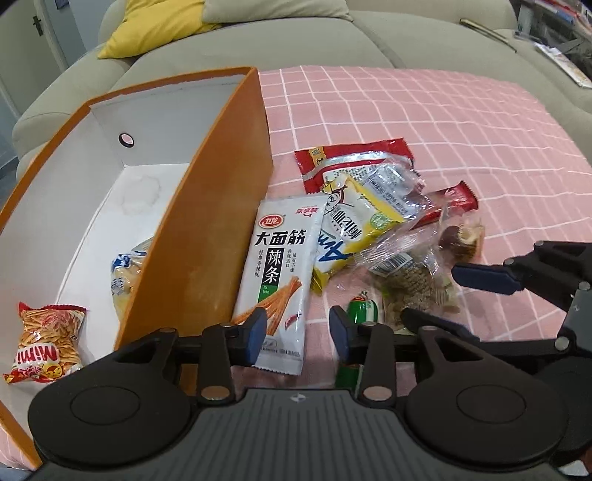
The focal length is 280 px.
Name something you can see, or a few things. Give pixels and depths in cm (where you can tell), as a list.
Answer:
- pale blue-printed bag (128,281)
- white spicy-strip packet (279,274): 19.2 cm
- Mimi shrimp-stick bag (48,342)

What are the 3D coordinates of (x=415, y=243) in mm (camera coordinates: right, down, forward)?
(87, -2, 191)

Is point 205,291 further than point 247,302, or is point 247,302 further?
point 247,302

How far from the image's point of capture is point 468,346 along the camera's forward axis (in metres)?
0.073

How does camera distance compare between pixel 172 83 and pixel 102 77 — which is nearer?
pixel 172 83

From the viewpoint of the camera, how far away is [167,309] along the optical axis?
0.363ft

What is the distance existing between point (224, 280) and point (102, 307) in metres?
0.140

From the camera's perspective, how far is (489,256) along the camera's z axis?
0.207 m

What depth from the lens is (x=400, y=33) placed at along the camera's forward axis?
53.2 centimetres

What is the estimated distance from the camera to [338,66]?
428mm

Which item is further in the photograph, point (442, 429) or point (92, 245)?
point (92, 245)

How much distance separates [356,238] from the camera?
0.620 feet

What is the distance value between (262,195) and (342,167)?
7.6 cm

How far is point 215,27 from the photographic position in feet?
1.927

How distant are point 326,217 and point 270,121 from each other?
18.7cm

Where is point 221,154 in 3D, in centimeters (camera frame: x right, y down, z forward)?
(-4.4, -5.4, 15.0)

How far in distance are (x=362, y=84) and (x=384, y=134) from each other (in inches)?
5.59

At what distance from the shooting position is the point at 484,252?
0.688 ft
